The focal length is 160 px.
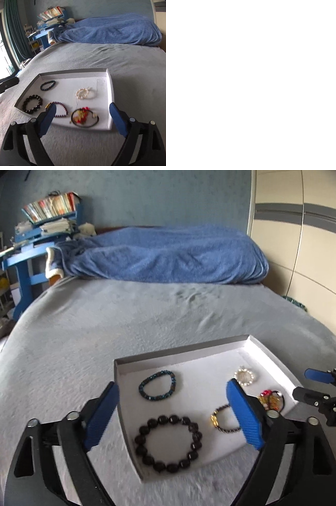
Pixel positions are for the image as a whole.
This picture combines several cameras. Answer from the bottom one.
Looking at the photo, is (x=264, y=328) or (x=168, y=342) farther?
(x=264, y=328)

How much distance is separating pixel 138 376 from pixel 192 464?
16.6 cm

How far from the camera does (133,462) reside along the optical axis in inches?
4.80

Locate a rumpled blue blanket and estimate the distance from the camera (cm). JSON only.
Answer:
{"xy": [168, 255], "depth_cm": 80.8}

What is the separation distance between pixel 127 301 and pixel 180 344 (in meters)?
0.279

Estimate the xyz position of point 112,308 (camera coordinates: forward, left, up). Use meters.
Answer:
(0.485, 0.180, 0.096)

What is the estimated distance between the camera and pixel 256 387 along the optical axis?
0.250m

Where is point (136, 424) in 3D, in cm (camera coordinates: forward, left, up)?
(19.2, 4.4, -11.7)

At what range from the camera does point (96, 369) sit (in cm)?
27.2

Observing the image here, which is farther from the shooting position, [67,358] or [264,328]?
[264,328]

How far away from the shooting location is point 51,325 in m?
0.374

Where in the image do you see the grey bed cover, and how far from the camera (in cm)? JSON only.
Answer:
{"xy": [95, 335], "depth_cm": 36.0}

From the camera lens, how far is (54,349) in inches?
11.88

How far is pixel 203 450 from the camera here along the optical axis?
0.536 ft

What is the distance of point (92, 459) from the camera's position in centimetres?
14.1

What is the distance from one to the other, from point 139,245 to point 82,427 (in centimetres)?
106.8

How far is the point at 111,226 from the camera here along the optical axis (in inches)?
48.20

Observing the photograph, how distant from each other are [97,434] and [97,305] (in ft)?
1.648

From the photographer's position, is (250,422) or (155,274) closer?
(250,422)

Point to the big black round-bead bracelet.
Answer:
(168, 443)

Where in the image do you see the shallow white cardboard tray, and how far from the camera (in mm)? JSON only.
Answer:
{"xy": [272, 356], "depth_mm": 277}

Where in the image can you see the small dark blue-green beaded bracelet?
(157,384)
